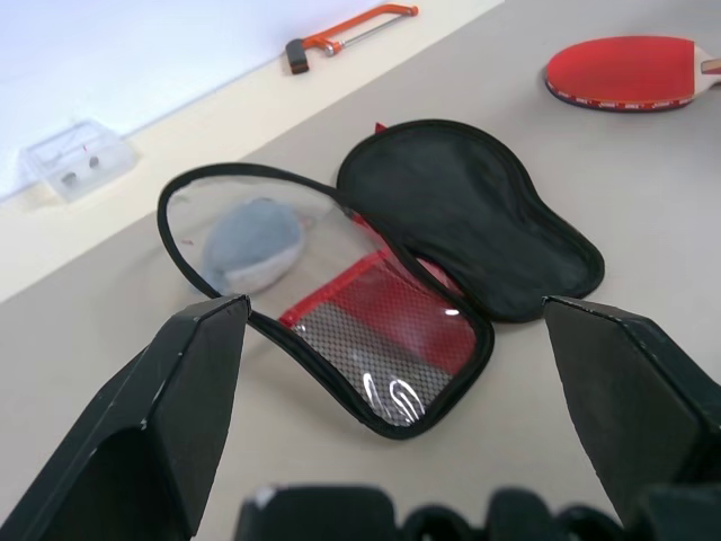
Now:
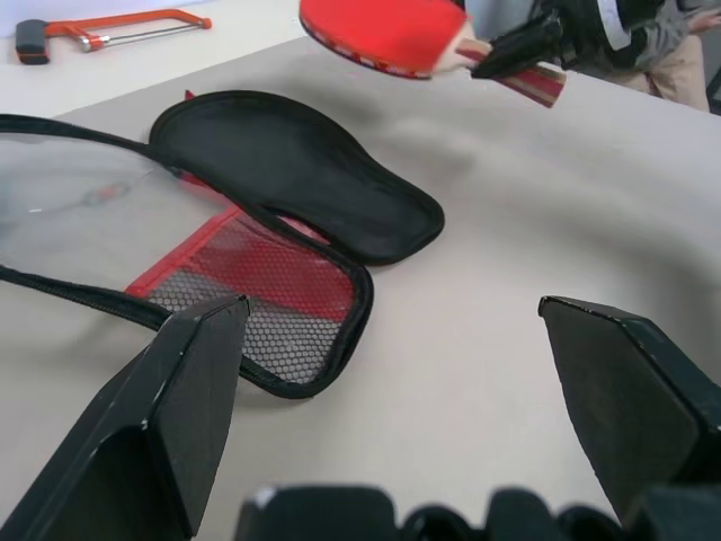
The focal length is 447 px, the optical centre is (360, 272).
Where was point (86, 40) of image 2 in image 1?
[330, 47]
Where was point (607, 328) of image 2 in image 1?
on the gripper
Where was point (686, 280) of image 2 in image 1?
out of view
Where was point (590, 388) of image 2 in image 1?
on the gripper
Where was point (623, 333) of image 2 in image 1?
on the gripper
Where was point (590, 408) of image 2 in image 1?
on the gripper
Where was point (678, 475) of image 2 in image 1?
on the gripper
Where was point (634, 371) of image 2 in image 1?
on the gripper
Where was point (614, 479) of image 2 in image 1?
on the gripper
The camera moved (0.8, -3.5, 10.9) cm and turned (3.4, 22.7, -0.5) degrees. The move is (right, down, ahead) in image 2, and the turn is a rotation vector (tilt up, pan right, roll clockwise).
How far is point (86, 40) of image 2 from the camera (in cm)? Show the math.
Same point in image 1: (330, 47)
Lens distortion: small
Without the rotation = (330, 47) rotated by (-3.4, -22.7, 0.5) degrees = (143, 56)
Shift in x = 143 - 86 = 57 px
Pixels from centre = 143 - 360 = -217 px
Depth = (focal length * move right - pixels from centre * move ahead) / shift = (447 * 0.8 - (-217) * 10.9) / 57 = (357.6 - (-2365.3)) / 57 = 2722.9 / 57 = 47.8 cm
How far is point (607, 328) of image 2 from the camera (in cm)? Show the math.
Same point in image 1: it moves with the camera, so can't triangulate
Estimated depth ~ 7.7 cm
